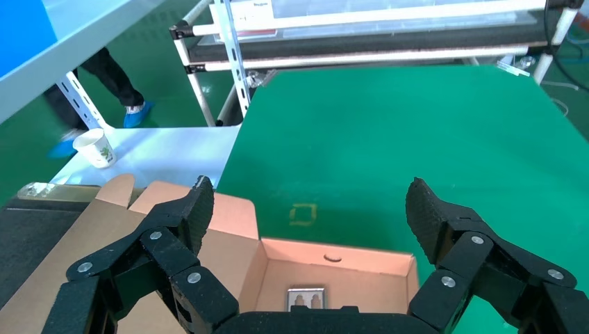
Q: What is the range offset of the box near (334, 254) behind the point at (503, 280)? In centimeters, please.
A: 28
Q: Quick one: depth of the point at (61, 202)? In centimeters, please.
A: 69
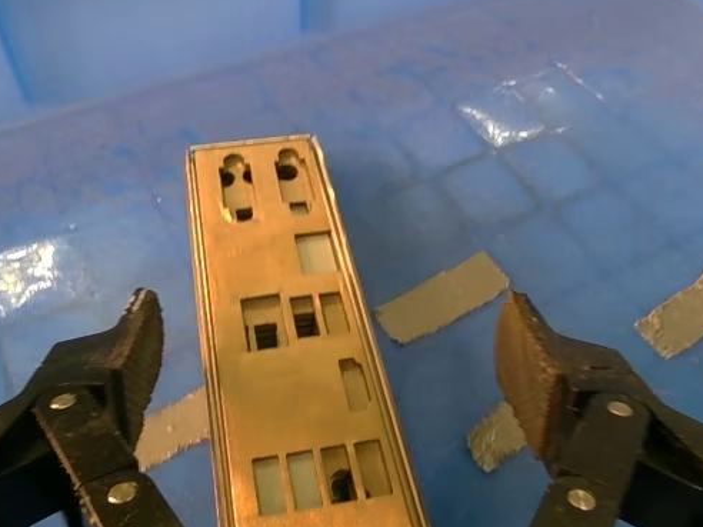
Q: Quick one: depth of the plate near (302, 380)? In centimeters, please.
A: 16
